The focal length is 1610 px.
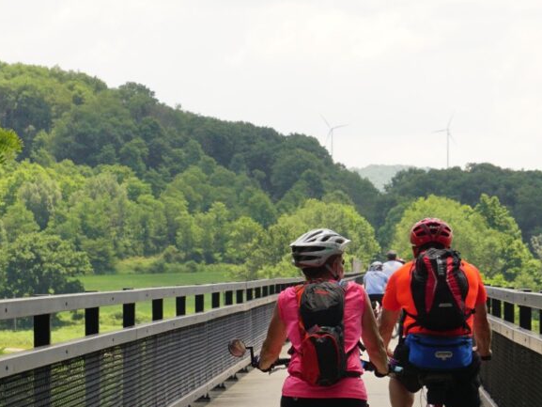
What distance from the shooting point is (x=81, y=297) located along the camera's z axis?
33.3 feet

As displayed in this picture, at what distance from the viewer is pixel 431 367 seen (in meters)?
8.39

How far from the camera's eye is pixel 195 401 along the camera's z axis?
18204mm

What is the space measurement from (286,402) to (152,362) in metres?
7.47

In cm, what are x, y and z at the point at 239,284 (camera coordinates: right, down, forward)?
(-50, 126, 2517)

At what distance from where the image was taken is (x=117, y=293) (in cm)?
1166

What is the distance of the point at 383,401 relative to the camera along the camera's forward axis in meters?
19.7

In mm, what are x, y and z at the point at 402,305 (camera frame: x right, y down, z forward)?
(705, 543, 8594)

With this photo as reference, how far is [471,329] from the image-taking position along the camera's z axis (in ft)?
28.1

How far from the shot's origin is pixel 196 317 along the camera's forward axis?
56.9 feet

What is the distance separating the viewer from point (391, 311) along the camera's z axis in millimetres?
8518

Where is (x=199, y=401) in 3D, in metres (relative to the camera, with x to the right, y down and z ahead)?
(-0.83, 2.29, 18.59)

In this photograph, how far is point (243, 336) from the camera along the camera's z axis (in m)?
24.2
